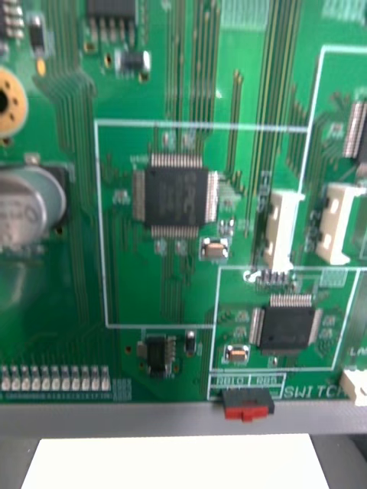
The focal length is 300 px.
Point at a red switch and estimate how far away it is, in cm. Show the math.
Pixel: (246, 403)
Opposite edges: (223, 404), (274, 404)
Size in pixels = 274 - 223 = 51 px
Physical size ≈ 1.0 cm
Distance = focal length · physical size / size in pixels = 300 · 1.0 / 51 = 5.9 cm
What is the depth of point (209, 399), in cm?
6.4
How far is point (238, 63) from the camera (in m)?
0.04
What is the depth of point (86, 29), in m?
0.04
